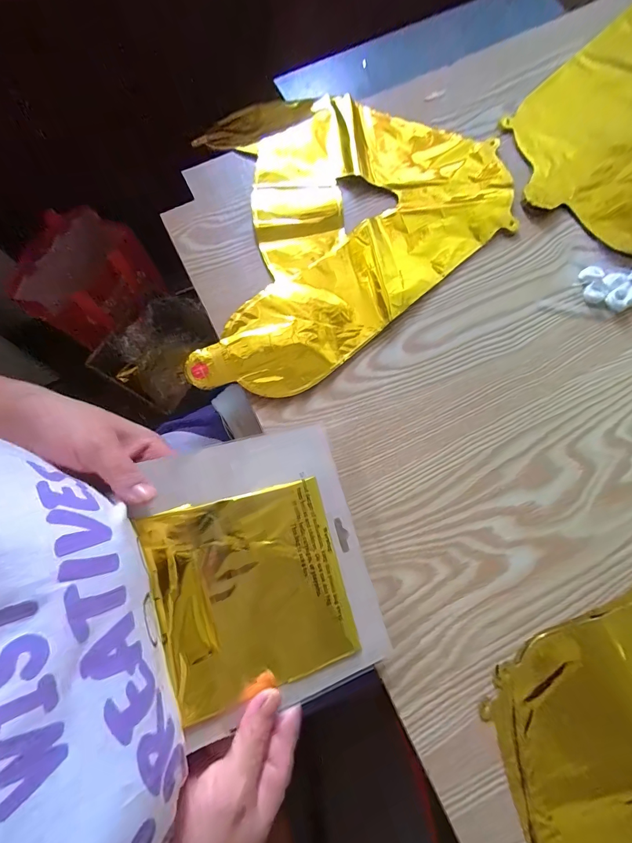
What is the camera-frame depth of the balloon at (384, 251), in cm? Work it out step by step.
Opposite edges: (193, 144), (499, 144)
True span parallel to the image plane ≈ 32.4 cm
Span in pixels = 499 − 193 = 306 px
Focal length ≈ 360 px
Depth = focal length × true span / span in pixels = 360 × 32.4 / 306 = 38.1 cm
